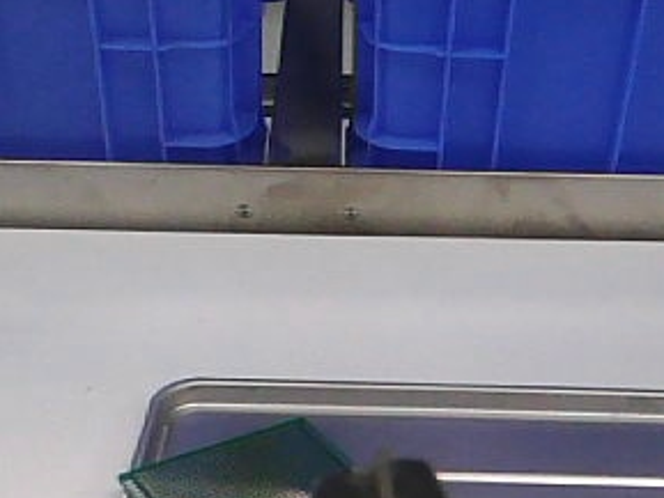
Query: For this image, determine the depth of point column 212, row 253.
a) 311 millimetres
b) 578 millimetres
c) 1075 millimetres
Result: b
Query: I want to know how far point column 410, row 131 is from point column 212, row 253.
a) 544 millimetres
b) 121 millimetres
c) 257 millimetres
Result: b
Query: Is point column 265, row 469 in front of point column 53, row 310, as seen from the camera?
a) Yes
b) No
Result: a
